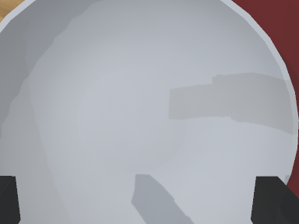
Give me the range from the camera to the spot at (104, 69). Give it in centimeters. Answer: 20.2
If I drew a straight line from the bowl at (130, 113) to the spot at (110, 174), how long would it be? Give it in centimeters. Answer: 4.9
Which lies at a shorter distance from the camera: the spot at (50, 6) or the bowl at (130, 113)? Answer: spot at (50, 6)
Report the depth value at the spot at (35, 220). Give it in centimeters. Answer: 20.0
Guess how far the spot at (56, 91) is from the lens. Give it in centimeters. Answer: 20.2
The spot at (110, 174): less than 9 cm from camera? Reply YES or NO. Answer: NO
